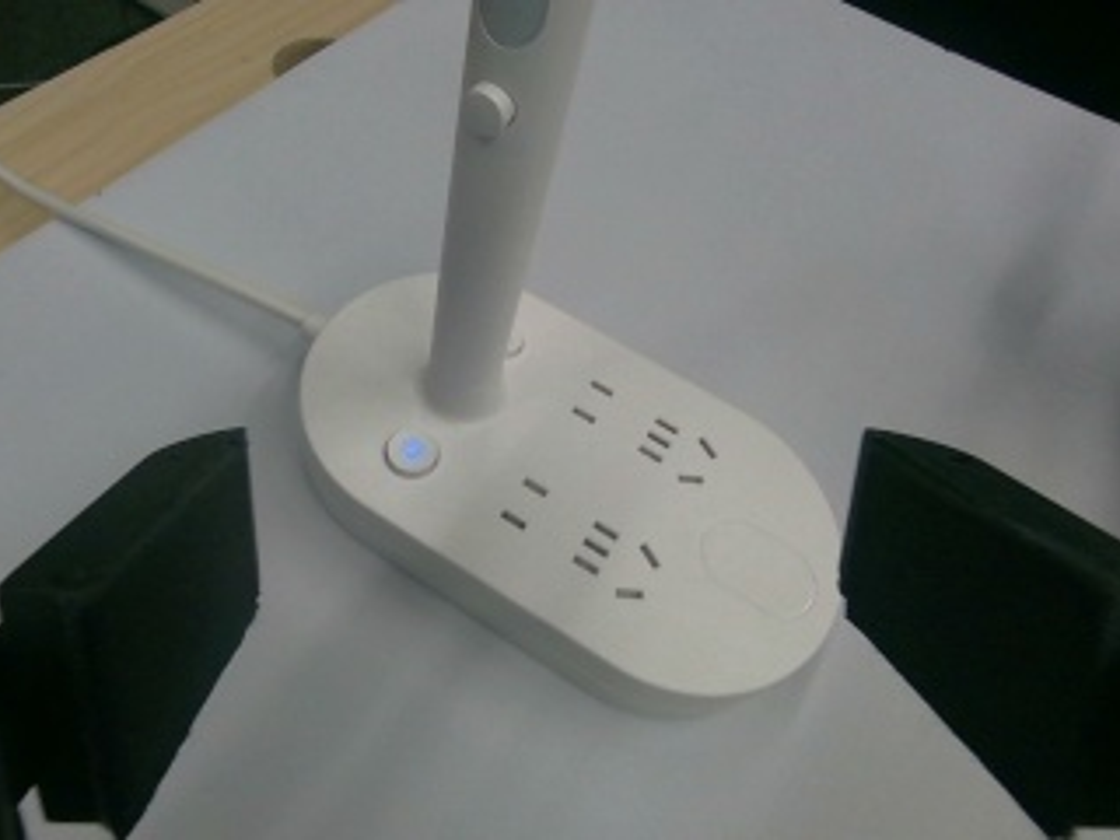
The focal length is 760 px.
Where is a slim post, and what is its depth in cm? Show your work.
Location: (498, 211)
Edge pixels: (448, 191), (540, 214)
Apparent size = sqrt((540 - 448)^2 + (214 - 191)^2) = 95 px
True size: about 2.1 cm
Depth = focal length * true size / apparent size = 760 * 2.1 / 95 = 16.8 cm
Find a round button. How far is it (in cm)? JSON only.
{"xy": [414, 456], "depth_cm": 22.5}
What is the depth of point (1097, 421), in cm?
30.8
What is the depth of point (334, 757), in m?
0.21
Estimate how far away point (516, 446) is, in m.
0.23
